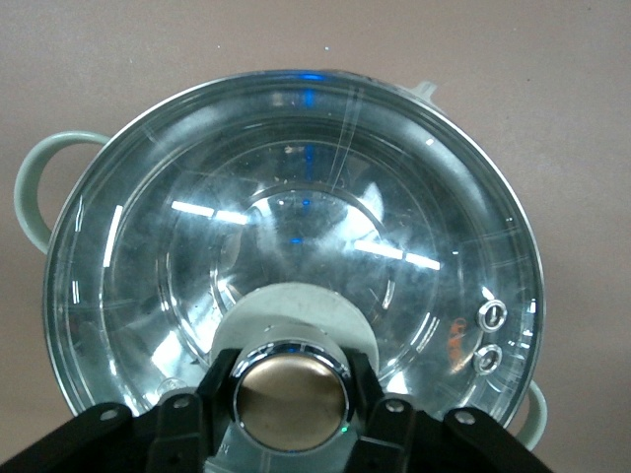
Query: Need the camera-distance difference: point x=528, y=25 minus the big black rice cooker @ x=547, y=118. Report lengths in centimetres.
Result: I don't see any big black rice cooker in this image.
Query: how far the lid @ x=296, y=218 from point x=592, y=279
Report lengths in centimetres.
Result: 27.2 cm
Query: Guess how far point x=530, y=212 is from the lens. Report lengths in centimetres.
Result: 30.4 cm
